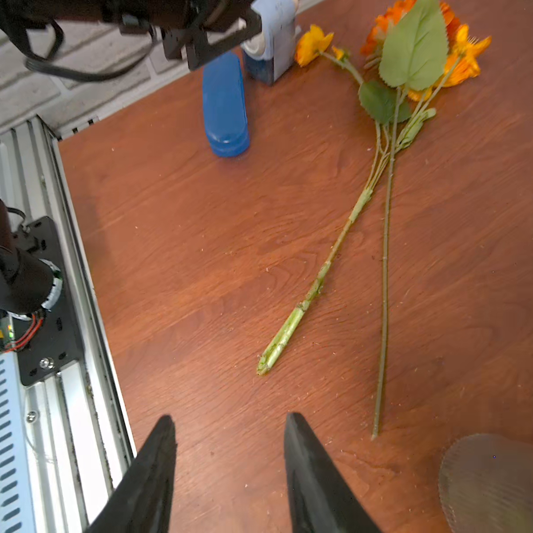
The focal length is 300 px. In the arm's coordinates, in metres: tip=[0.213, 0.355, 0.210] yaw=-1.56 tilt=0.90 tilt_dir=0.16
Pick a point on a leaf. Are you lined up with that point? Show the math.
Leaf: at (417, 39)
Where the gripper would land if lowered straight down: (266, 410)
Offset right in the picture: about 0.201 m
Offset up in the picture: about 0.367 m
Picture right, in the arm's axes = (cos(yaw), sin(yaw)) = (cos(-1.56), sin(-1.56)) = (0.011, -1.000)
Picture up, in the arm's axes = (-sin(yaw), cos(yaw)) = (1.000, 0.011)
Move = offset right * picture right + offset up * picture up = 0.201 * (0.011, -1.000) + 0.367 * (1.000, 0.011) = (0.369, -0.197) m
New position = tip + move = (0.213, 0.355) + (0.369, -0.197) = (0.582, 0.158) m
Length of the move = sqrt(0.369^2 + (-0.197)^2) = 0.418 m
Lined up (within 0.02 m)? 0.418 >= 0.02, so no
